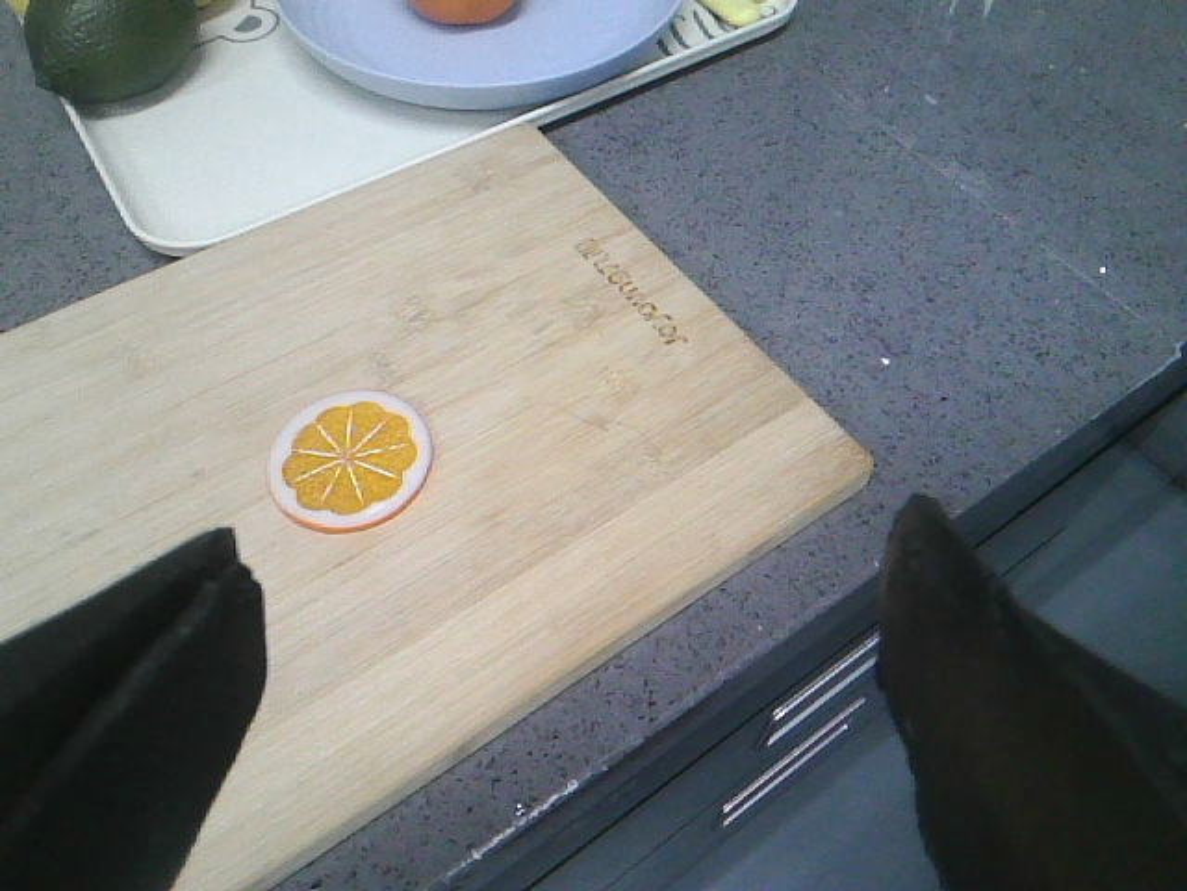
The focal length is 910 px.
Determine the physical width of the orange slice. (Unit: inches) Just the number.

2.3

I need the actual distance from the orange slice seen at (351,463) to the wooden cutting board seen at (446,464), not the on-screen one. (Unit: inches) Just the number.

1.3

